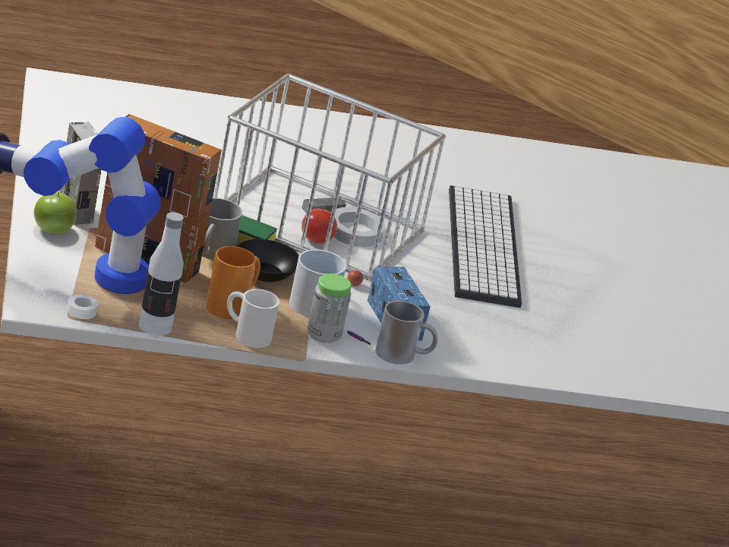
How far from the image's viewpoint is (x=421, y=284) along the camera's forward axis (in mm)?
5149

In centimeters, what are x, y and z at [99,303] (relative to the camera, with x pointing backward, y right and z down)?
(-486.0, -48.2, 5.5)

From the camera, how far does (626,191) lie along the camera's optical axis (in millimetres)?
5660

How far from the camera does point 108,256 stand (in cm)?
494.2

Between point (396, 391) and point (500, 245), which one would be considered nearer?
point (500, 245)

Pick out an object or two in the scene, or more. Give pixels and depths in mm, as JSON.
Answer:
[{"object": "bottle", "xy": [163, 280], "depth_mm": 4746}, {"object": "mug", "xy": [255, 317], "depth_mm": 4800}]

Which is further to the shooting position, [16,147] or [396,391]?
[396,391]

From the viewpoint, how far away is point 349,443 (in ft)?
20.140

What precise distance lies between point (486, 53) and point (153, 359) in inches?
80.14

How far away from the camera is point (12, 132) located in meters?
7.117

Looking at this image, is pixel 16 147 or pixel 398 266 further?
pixel 398 266

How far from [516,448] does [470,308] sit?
120.8 centimetres

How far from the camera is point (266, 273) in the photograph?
499.6 centimetres

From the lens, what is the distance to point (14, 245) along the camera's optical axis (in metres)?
4.983

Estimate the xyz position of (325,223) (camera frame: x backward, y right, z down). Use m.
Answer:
(-5.171, -0.076, -0.096)

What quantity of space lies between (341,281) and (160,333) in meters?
0.343

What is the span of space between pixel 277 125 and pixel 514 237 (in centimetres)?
52.6

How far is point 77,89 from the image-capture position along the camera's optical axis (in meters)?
5.578
